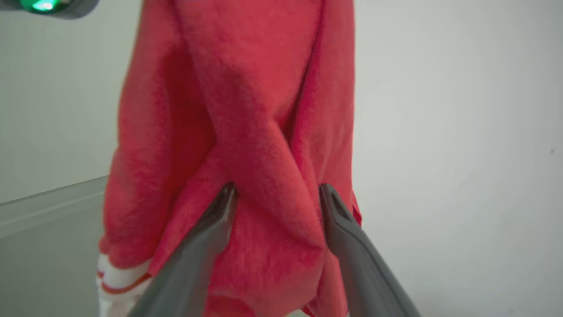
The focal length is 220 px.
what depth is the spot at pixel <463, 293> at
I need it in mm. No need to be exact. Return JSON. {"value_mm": 512}
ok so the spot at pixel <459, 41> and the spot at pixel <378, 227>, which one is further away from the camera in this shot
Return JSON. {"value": "spot at pixel <378, 227>"}
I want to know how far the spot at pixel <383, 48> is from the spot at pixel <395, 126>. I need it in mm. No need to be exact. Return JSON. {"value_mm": 179}
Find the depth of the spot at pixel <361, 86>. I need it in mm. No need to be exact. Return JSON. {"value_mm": 530}
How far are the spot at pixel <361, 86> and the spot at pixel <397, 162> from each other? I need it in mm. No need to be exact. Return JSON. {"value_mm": 207}
